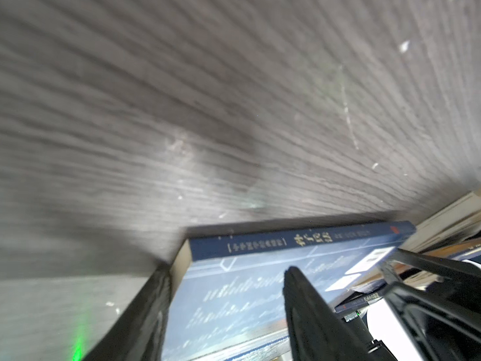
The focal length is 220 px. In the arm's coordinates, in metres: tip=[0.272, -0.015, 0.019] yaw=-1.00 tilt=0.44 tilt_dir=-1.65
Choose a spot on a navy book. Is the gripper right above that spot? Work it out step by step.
Navy book: pixel (228, 271)
Spot straight below the gripper: (223, 280)
Offset right in the picture ≈ 0.002 m
Offset up in the picture ≈ 0.007 m
Picture right, in the arm's axes = (cos(yaw), sin(yaw)) = (cos(-1.00), sin(-1.00)) = (0.540, -0.841)
Picture up, in the arm's axes = (-sin(yaw), cos(yaw)) = (0.841, 0.540)
Move = offset right × picture right + offset up × picture up = 0.002 × (0.540, -0.841) + 0.007 × (0.841, 0.540) = (0.007, 0.002) m
Target = tip + move = (0.272, -0.015) + (0.007, 0.002) = (0.279, -0.013) m
Distance to move = √(0.007² + 0.002²) = 0.007 m
Lined up (within 0.02 m)? 0.007 < 0.02, so yes
